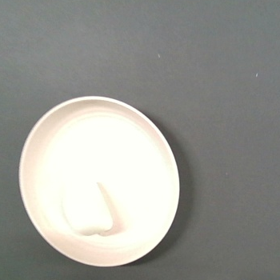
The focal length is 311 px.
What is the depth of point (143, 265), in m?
0.384
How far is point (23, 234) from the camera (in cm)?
41.5
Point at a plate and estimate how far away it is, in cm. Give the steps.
Pixel: (100, 180)
Opposite edges: (98, 97), (98, 265)
Apparent size = 265 - 97 = 168 px
Physical size: about 19.8 cm
Depth = focal length * physical size / apparent size = 311 * 19.8 / 168 = 36.7 cm
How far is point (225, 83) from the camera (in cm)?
33.2
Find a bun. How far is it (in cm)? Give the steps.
Pixel: (88, 210)
Opposite edges: (74, 180), (95, 234)
Apparent size = sqrt((95 - 74)^2 + (234 - 180)^2) = 58 px
Physical size: about 7.2 cm
Depth = focal length * physical size / apparent size = 311 * 7.2 / 58 = 38.6 cm
